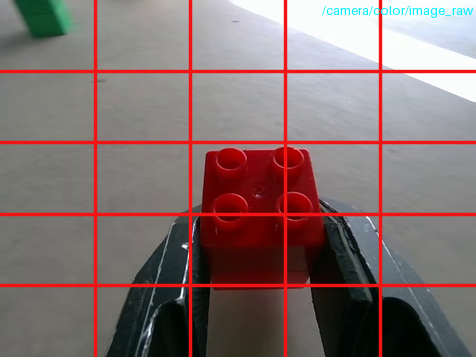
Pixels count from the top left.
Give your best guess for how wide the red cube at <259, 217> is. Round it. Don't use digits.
three centimetres

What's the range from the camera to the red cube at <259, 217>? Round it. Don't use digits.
seven centimetres

